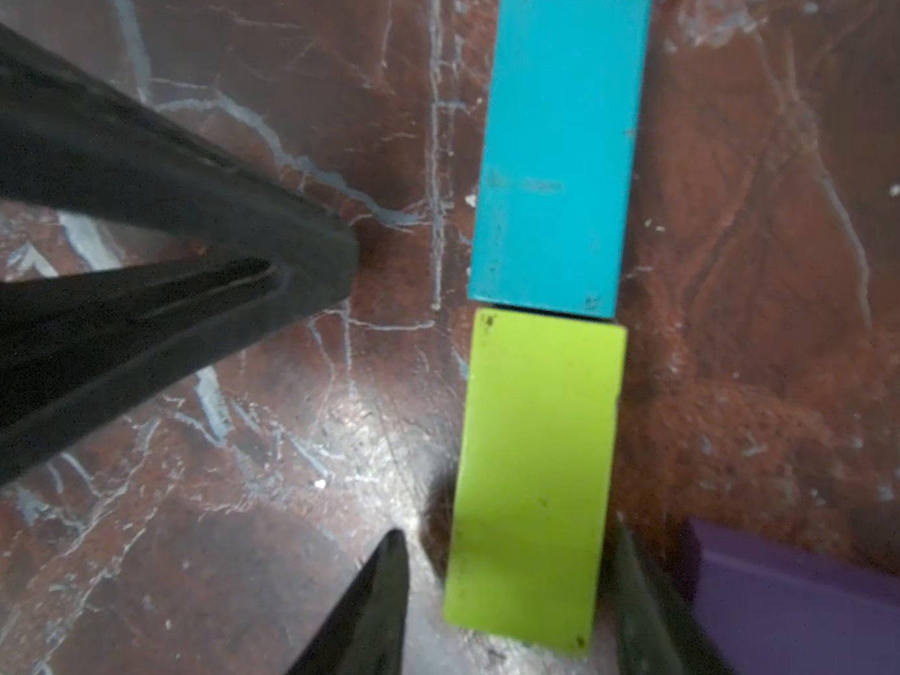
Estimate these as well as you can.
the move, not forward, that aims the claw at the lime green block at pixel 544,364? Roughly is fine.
It needs 7 mm right and 39 mm up.
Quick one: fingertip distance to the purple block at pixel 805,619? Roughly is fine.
The fingertips are 56 mm from the purple block at pixel 805,619.
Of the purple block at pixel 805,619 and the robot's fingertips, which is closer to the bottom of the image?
The purple block at pixel 805,619 is closer to the bottom edge than the robot's fingertips.
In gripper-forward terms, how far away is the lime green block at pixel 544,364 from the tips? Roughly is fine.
8 mm.
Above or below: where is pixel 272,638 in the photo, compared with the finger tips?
In the photo, pixel 272,638 is below the finger tips.
